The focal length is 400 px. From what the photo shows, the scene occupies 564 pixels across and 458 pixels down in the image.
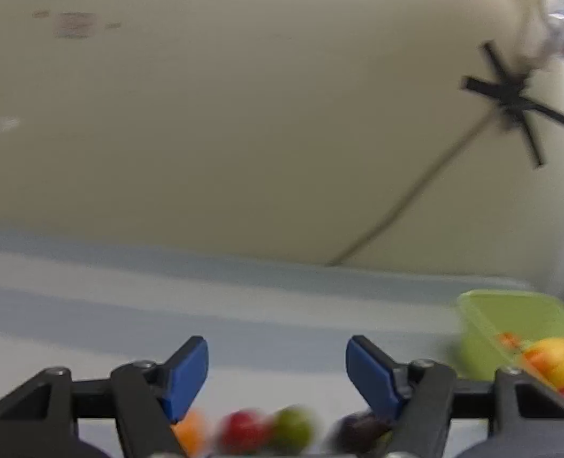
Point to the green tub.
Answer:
[482, 313]

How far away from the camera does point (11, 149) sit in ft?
1.099

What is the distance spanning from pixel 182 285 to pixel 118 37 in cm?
24.2

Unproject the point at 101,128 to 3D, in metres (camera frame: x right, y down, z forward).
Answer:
(-0.176, -0.100, 0.353)

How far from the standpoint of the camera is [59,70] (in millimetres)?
318

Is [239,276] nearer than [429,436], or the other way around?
[429,436]

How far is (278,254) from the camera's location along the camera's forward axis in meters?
0.457

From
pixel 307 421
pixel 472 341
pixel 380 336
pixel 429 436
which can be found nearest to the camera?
pixel 429 436

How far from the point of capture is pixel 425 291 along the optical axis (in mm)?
462

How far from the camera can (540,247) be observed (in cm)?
55.8

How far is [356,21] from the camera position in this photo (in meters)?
0.361

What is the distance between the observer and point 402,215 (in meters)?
0.471

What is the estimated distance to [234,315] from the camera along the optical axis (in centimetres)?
32.6

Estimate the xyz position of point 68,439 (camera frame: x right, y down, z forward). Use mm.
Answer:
(-40, 38, 58)

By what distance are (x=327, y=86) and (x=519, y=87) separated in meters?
0.260

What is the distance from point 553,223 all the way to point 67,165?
0.687m

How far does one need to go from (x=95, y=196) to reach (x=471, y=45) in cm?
45.0

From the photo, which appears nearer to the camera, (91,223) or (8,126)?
(8,126)

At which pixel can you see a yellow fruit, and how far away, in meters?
[560, 364], 0.248 meters
